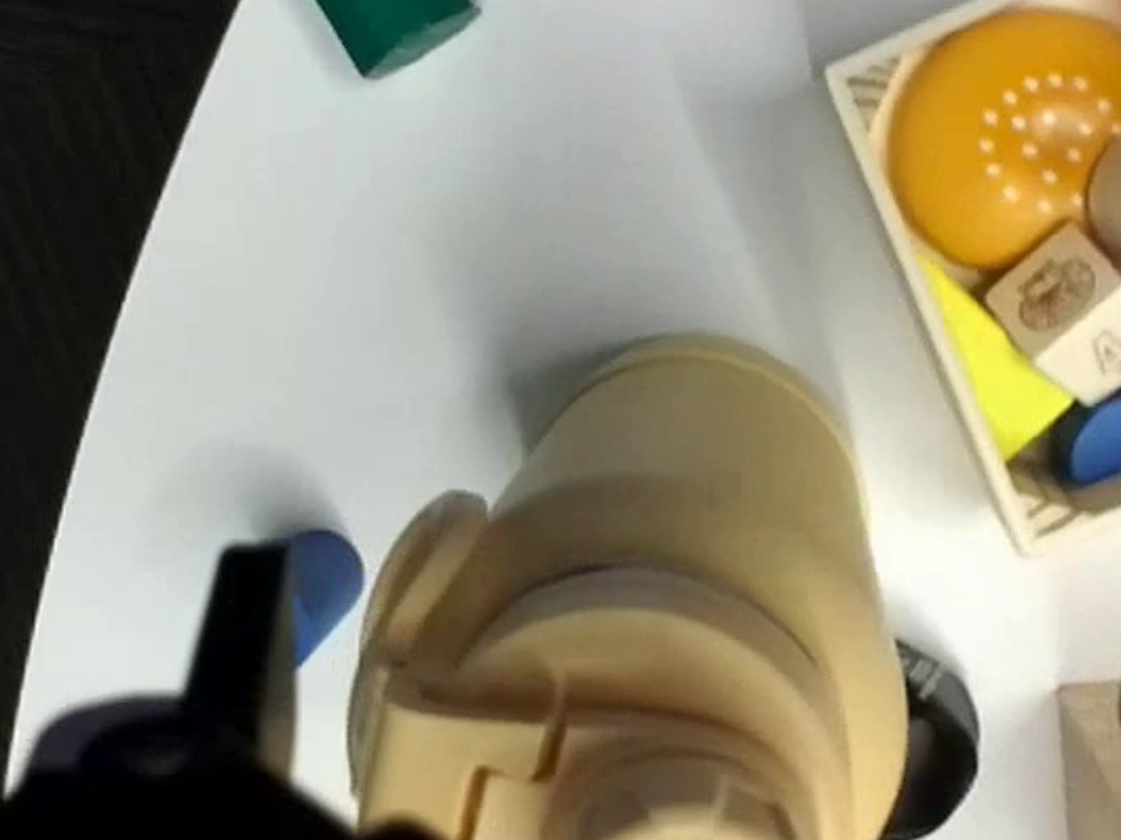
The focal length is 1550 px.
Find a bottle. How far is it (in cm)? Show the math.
Location: (678, 526)
Edges: (418, 514), (905, 762)
Size in pixels = √((905 − 418)² + (762 − 514)²) = 547 px
Real size ≈ 9.3 cm
Depth = focal length × real size ÷ size in pixels = 1550 × 9.3 ÷ 547 = 26.4 cm
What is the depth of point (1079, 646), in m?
0.46
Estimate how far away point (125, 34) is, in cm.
135.2
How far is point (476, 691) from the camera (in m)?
0.24
